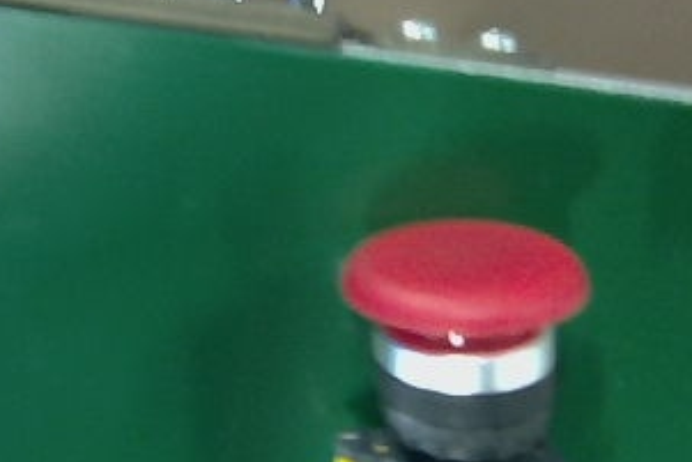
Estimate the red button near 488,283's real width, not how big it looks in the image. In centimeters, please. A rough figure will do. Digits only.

2

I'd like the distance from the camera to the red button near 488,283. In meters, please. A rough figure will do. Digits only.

0.18

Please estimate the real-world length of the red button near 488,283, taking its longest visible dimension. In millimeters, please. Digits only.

43

